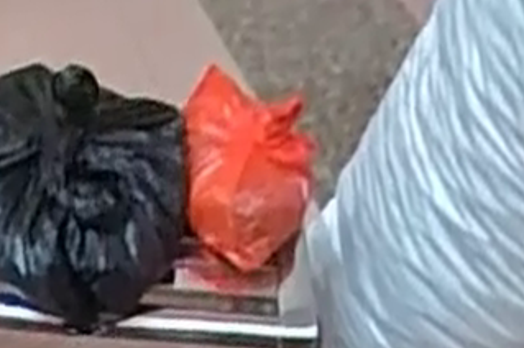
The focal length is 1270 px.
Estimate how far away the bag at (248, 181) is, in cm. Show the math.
Edge pixels: (235, 79), (242, 272)
Actual span ~ 14.2 cm
Apparent span = sqrt((242 - 235)**2 + (272 - 79)**2) = 193 px
Distance = focal length * actual span / apparent span = 1270 * 14.2 / 193 = 93.4 cm
